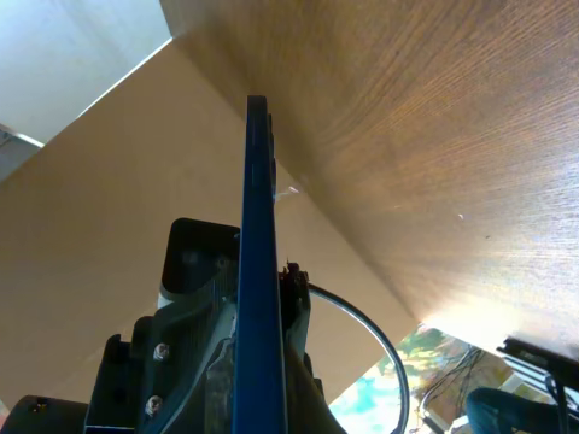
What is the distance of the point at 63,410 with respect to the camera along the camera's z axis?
21.2 cm

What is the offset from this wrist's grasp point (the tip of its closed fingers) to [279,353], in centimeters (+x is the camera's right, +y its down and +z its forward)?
(0.4, -1.0, -2.4)

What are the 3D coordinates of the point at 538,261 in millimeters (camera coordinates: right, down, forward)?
(202, 36, 329)

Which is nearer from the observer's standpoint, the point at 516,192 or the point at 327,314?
the point at 516,192

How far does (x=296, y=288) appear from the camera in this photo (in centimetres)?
12.0

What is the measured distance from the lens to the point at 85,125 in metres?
0.80

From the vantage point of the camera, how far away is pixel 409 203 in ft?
1.48

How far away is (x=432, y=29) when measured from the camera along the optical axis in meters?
0.24

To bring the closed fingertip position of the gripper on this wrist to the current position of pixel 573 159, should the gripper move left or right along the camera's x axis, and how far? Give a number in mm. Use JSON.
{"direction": "right", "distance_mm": 166}

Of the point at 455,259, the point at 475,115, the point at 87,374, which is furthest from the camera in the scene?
the point at 87,374

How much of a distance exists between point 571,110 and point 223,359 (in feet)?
0.73

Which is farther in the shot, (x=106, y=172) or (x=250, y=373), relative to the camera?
(x=106, y=172)

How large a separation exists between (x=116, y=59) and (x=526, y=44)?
0.75 metres

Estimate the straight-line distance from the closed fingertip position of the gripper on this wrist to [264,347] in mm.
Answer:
26

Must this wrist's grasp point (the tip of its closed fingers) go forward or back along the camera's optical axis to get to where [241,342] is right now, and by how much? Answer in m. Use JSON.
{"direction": "back", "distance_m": 0.023}

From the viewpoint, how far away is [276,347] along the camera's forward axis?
72 mm

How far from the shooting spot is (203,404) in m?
0.06

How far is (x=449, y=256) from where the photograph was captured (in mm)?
465

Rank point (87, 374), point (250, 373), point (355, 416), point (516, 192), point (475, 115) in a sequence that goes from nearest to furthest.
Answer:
point (250, 373) → point (475, 115) → point (516, 192) → point (87, 374) → point (355, 416)

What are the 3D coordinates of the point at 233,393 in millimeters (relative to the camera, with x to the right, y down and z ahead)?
(-10, 31, 67)

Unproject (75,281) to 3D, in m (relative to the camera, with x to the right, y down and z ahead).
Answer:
(-0.443, 0.134, 0.781)

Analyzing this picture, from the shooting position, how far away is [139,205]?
803 millimetres

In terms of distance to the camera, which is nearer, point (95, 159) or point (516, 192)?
point (516, 192)

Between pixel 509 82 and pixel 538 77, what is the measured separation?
1.7 cm

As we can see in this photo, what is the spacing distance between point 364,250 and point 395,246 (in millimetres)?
175

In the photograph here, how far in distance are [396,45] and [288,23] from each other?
0.467 feet

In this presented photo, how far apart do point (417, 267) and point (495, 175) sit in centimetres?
31.2
